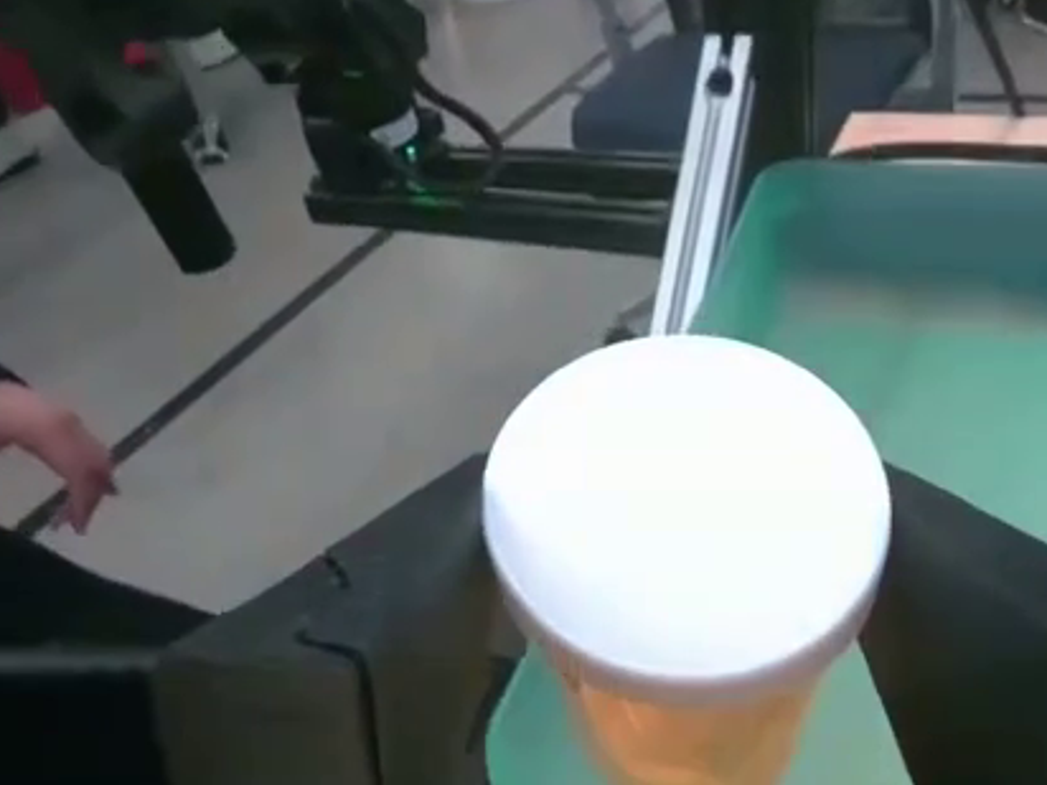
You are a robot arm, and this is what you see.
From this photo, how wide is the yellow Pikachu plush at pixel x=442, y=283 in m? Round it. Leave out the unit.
can't see any yellow Pikachu plush
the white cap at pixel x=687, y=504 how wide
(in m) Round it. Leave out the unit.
0.04
